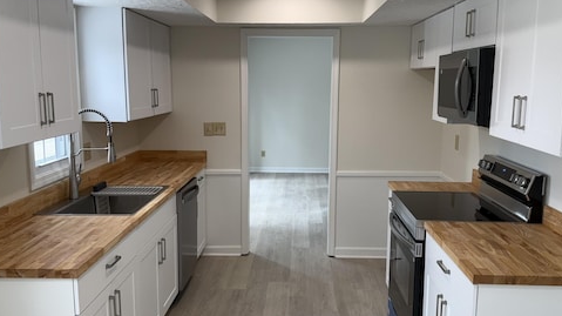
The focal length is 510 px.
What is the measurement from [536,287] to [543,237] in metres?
0.50

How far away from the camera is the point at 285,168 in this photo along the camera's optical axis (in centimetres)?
883

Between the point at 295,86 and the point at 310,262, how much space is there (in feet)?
14.6

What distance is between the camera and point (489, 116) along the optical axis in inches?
98.5

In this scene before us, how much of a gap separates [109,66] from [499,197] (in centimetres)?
254

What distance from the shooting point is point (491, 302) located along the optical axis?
1924mm

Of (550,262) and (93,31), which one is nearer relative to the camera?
(550,262)

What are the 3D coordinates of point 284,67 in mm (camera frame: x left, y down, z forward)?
(-59, -1494, 8445)

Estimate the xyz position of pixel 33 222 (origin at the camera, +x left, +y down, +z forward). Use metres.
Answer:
(1.22, 0.32, 2.52)

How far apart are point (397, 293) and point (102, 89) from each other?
7.49 ft

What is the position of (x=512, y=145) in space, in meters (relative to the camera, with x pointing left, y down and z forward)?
(-1.34, -0.07, 2.94)

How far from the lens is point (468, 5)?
2.81 metres

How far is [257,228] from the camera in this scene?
5623 millimetres

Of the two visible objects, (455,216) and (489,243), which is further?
(455,216)

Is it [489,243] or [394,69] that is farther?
[394,69]

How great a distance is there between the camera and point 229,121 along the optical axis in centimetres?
459

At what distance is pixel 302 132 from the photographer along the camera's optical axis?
8.64m

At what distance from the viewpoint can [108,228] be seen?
8.00 ft

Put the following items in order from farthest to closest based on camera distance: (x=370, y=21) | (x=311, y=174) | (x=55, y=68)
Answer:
(x=311, y=174) > (x=370, y=21) > (x=55, y=68)

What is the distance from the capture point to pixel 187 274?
3841 mm

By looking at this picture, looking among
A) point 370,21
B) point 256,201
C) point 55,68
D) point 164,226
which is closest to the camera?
point 55,68

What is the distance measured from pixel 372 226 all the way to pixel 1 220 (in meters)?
3.11

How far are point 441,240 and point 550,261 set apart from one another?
0.45 meters
